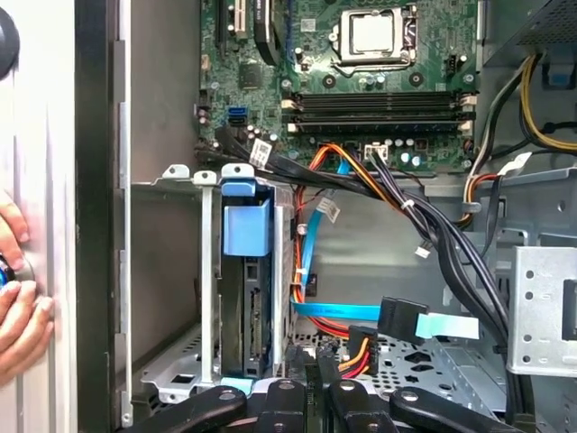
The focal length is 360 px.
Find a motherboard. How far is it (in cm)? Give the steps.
Position in the image: (363, 76)
Endpoints: (201, 86), (476, 86)
Size in the image = 476 - 201 = 275 px
Actual size ≈ 24.2 cm
Distance = focal length × actual size / size in the image = 360 × 24.2 / 275 = 31.7 cm
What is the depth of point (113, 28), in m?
0.18
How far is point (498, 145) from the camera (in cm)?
30.7
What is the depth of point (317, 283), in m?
0.34
